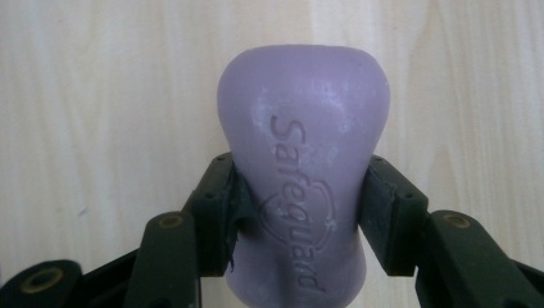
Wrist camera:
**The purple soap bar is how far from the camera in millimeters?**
73

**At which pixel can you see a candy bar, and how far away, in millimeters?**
Not in view.

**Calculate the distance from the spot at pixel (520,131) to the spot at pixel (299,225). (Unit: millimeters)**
153

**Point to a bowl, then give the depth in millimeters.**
Not in this picture.

